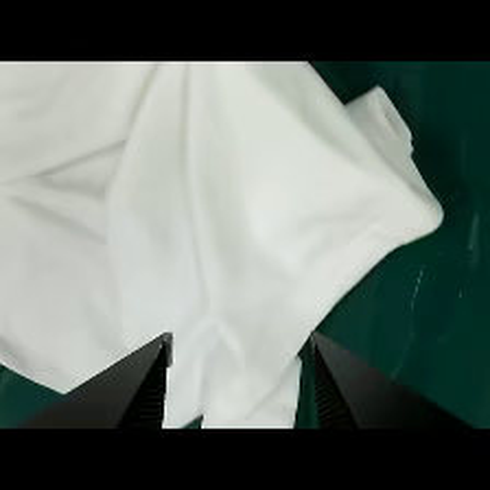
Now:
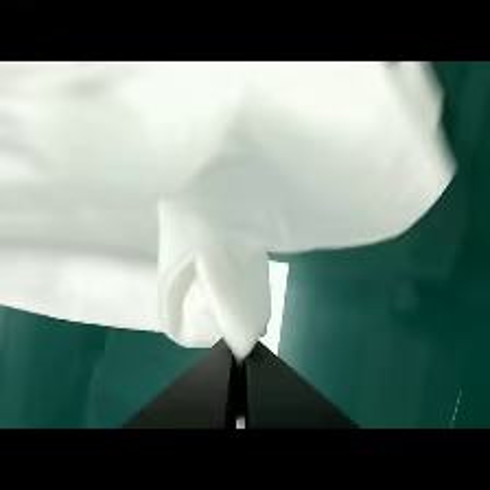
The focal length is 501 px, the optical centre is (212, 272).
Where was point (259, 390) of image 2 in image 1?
on the gripper
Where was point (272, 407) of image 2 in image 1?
on the gripper
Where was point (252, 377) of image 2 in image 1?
on the gripper
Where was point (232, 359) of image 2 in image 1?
on the gripper
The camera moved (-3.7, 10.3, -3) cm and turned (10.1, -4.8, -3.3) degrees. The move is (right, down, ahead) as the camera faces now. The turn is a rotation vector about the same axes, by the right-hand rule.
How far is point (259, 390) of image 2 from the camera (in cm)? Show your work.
Same point in image 1: it moves with the camera, so can't triangulate
Depth ≈ 12.2 cm
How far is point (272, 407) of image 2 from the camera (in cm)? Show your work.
Same point in image 1: it moves with the camera, so can't triangulate
Depth ≈ 11.2 cm
